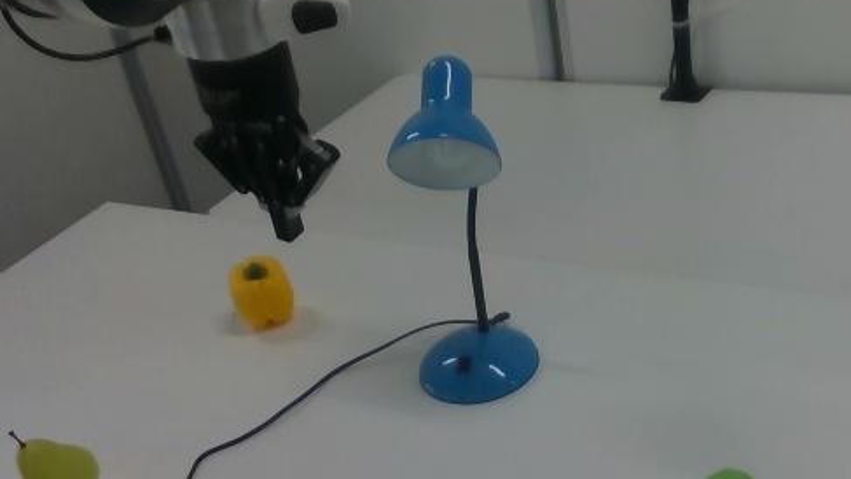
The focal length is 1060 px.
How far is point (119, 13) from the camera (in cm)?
65.6
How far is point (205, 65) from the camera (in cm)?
78.8
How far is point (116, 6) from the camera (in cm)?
65.0
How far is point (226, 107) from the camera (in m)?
0.79
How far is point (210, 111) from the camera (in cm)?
80.4
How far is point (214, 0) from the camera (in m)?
0.73
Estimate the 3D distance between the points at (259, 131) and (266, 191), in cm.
5.9
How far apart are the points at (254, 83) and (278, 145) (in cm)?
6.2
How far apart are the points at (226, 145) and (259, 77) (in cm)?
10.6
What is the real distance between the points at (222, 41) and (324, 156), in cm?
11.9
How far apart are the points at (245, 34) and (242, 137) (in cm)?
10.7
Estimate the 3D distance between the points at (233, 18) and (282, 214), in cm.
18.7
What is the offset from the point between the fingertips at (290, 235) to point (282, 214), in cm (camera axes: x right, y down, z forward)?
0.0, -1.5, -2.8
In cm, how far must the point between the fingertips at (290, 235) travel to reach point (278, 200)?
4.8
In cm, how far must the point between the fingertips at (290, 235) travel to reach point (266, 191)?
5.2
